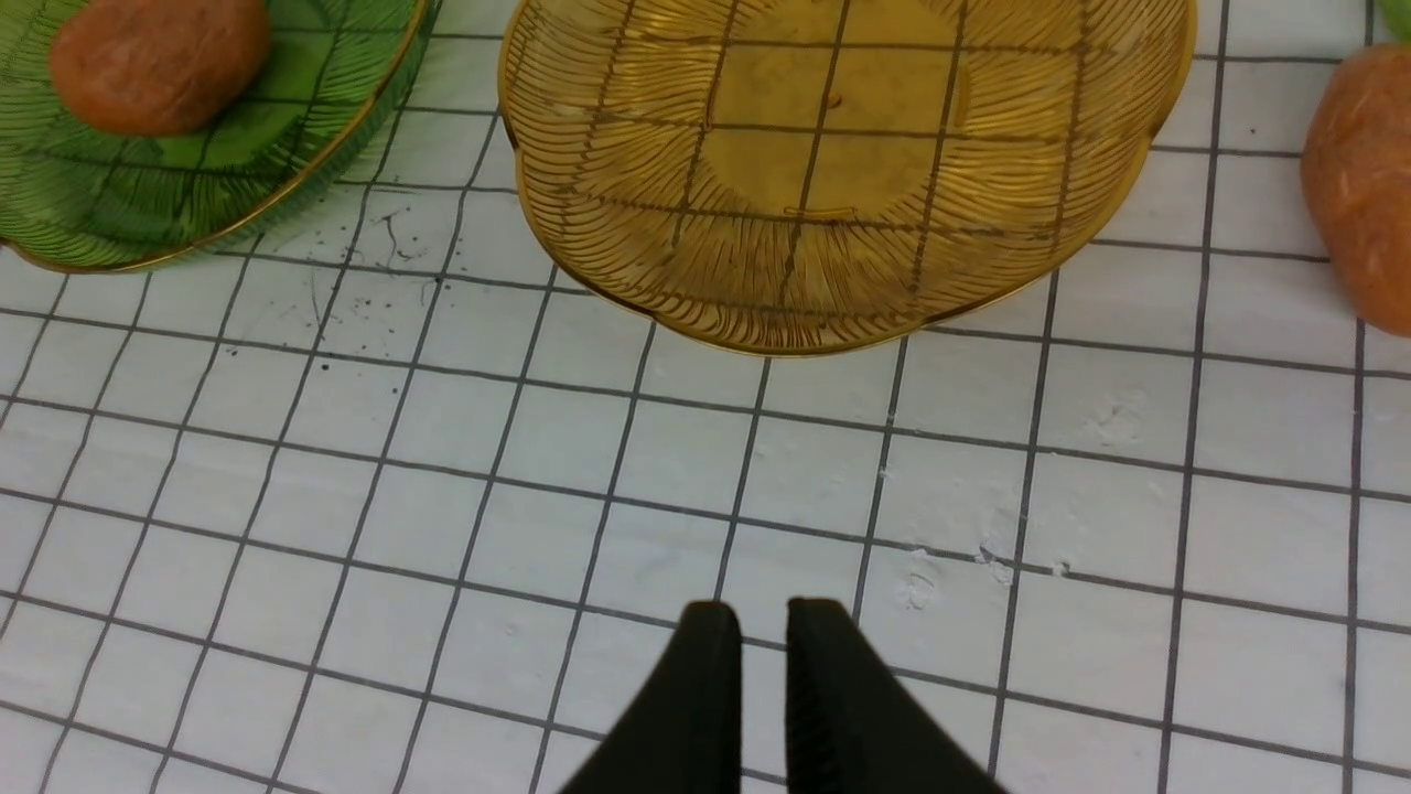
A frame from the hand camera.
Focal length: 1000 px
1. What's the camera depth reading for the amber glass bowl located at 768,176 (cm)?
39.7 centimetres
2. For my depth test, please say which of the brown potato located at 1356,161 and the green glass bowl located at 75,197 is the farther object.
the green glass bowl
